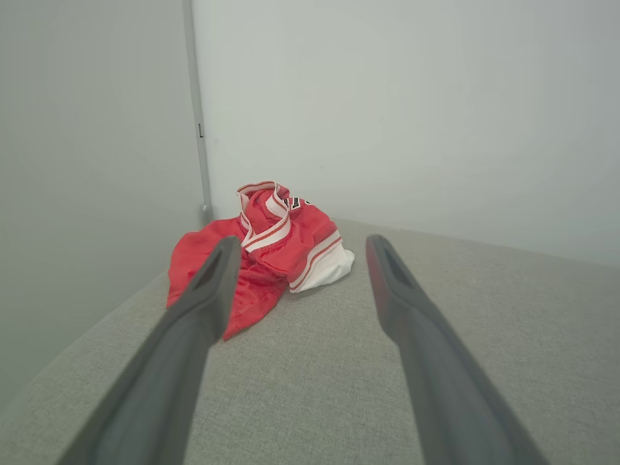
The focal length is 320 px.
The garment at (278, 249) appears at a camera distance of 36.1 centimetres.
From the viewpoint of this photo, the spot at (580, 130) is 56.3 centimetres away.
By my estimate, the spot at (281, 265) is 33.7 centimetres from the camera.
The camera's distance to the spot at (209, 60) comes out to 74.7 centimetres.
Measured from the camera, the farther of the spot at (584, 289) and the spot at (349, 70) is the spot at (349, 70).
The depth of the spot at (391, 211) is 75.1 centimetres.
By my estimate, the spot at (47, 133) is 48.9 centimetres from the camera.
